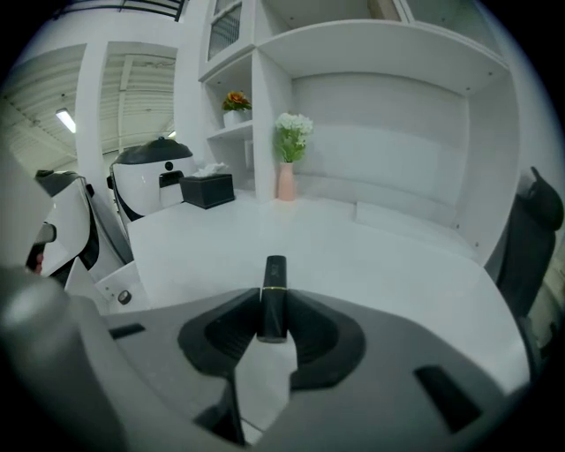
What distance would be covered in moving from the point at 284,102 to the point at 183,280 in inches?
23.34

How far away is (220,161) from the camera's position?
1.745ft

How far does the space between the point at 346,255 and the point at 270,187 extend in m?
0.339

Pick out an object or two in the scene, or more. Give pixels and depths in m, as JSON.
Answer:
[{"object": "black makeup tube", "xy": [274, 282], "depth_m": 0.112}]

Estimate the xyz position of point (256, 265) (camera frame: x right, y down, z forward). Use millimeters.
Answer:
(-31, 58, 187)

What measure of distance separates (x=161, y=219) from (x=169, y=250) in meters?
0.208

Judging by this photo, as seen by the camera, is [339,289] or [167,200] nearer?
[339,289]

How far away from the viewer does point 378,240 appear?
236 mm

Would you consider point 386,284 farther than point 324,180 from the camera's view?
No

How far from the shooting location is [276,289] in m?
0.108

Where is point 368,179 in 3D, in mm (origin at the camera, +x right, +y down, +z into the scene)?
(341, -173, 428)

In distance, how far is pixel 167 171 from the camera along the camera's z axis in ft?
1.948

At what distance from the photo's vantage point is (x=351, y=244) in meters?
0.227

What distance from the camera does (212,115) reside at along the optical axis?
42.4cm

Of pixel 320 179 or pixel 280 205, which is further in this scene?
pixel 320 179

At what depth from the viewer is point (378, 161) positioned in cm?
38.6

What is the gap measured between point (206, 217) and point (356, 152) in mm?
552

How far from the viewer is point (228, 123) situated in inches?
15.92
